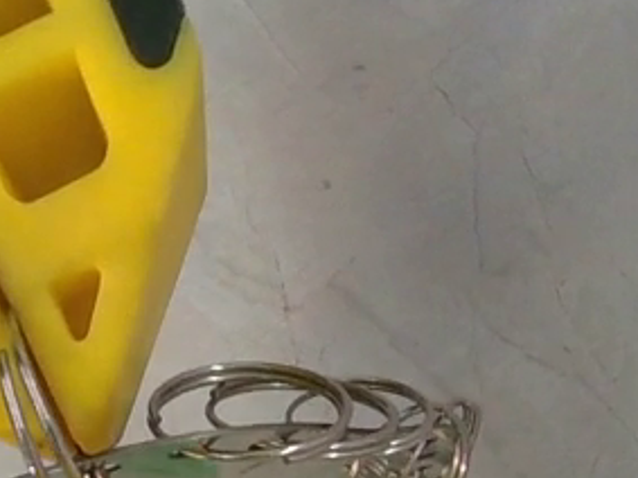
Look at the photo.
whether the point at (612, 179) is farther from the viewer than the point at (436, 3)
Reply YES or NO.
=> NO
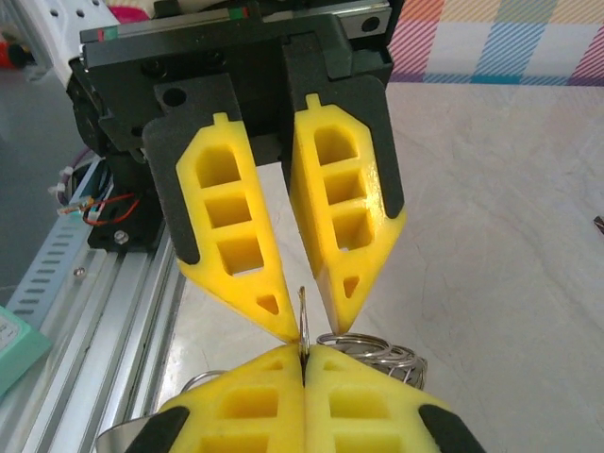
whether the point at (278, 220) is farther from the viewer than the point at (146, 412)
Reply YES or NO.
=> YES
